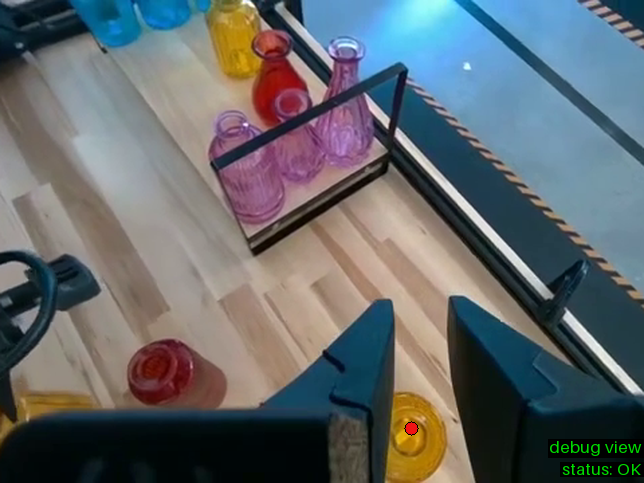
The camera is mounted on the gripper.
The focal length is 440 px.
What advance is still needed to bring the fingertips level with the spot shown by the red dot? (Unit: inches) Still 7.4 inches.
